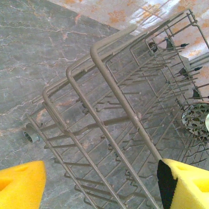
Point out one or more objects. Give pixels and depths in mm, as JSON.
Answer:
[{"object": "dark-patterned bowl", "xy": [196, 119], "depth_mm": 541}]

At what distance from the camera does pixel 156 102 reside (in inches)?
21.08

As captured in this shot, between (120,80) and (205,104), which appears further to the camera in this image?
(205,104)

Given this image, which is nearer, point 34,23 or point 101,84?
point 34,23

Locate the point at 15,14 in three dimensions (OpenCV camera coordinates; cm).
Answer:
(-18.2, -18.4, 34.1)

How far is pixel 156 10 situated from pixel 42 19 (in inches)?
12.23

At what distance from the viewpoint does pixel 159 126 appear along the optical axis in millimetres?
514

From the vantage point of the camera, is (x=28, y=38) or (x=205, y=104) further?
(x=205, y=104)

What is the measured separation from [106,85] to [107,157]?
0.18 m

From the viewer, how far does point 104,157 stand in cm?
37.5

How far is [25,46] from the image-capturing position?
1.107ft

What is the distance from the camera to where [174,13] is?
0.49m

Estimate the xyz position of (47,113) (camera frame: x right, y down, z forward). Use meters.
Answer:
(-0.111, 0.016, 0.328)

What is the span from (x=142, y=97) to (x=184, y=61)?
0.36 metres

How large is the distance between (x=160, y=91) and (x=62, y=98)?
13.50 inches

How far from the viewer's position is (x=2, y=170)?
0.251 ft

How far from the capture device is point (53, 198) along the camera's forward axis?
299 millimetres

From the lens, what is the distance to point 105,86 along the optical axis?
438 mm
